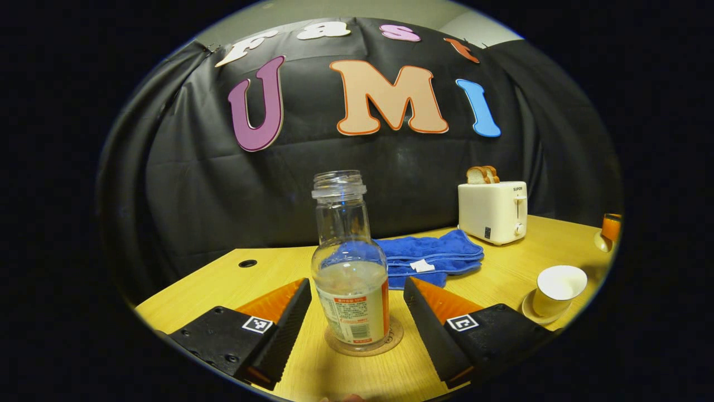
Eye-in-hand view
Prompt: How do the spot at (439, 331) and the spot at (445, 97) compare, which is closer to the camera?
Response: the spot at (439, 331)

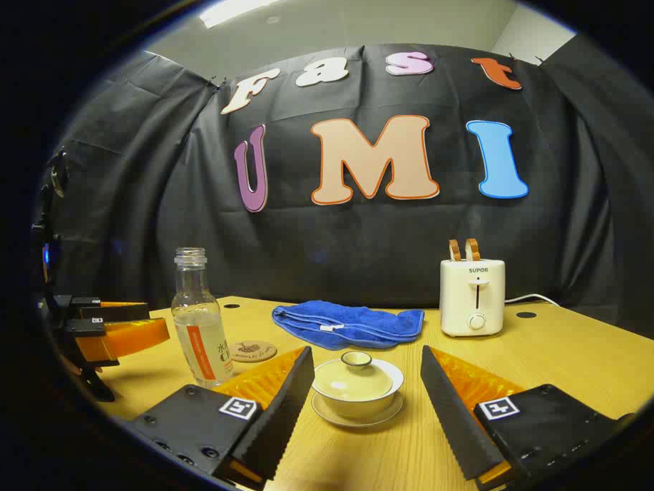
Prompt: How do the spot at (294, 235) and the spot at (439, 341) compare, which is closer to the camera?
Response: the spot at (439, 341)

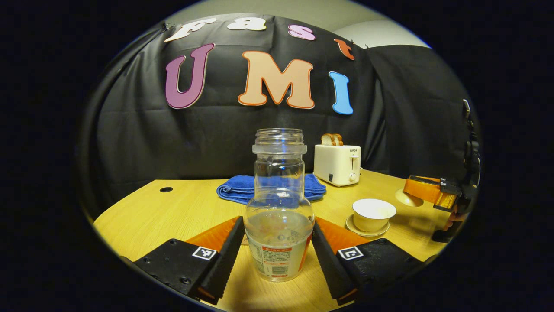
Prompt: How do the spot at (327, 108) and the spot at (271, 255) compare, which is closer to the camera?
Response: the spot at (271, 255)

